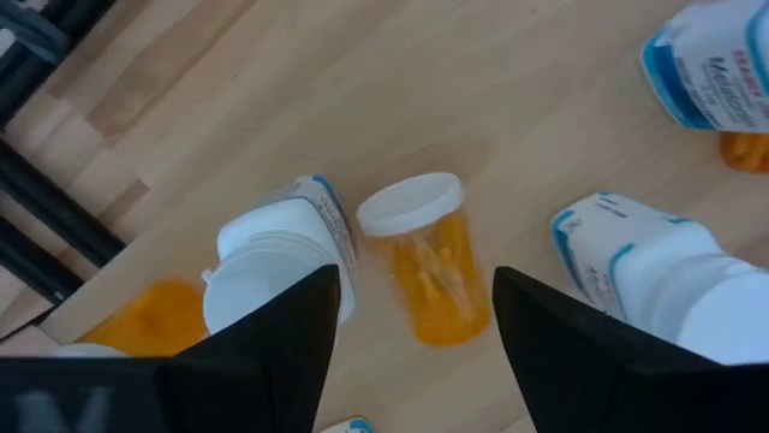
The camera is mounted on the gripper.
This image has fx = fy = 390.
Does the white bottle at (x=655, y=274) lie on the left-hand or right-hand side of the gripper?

I'm going with right.

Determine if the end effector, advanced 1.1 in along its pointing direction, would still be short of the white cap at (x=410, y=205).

yes

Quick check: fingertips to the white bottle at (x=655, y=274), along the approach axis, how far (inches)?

Close to 0.9 in.

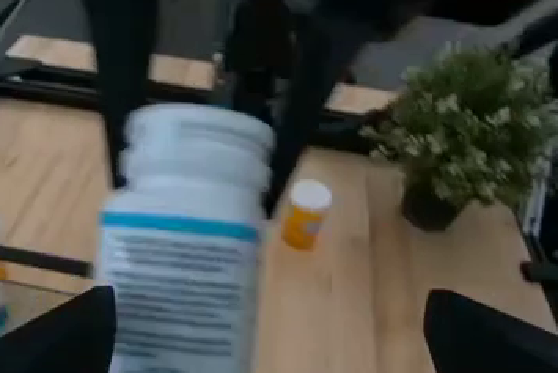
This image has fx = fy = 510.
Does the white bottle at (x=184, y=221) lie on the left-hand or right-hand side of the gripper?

I'm going with left.

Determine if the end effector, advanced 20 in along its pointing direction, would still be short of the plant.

no

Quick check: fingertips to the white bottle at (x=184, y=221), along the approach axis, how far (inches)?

Close to 0.3 in.

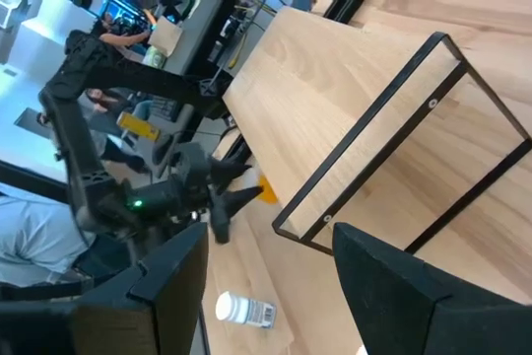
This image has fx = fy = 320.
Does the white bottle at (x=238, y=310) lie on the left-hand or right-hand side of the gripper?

I'm going with left.

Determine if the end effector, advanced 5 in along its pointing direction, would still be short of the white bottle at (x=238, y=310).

yes

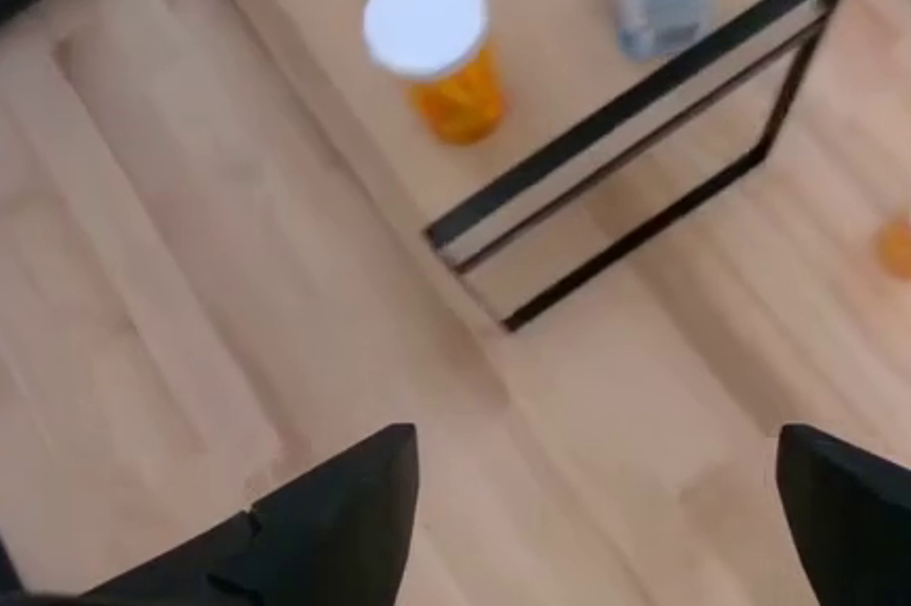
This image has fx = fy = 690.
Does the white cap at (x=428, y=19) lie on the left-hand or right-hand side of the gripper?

I'm going with left.

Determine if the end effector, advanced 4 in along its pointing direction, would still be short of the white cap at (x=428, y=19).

yes

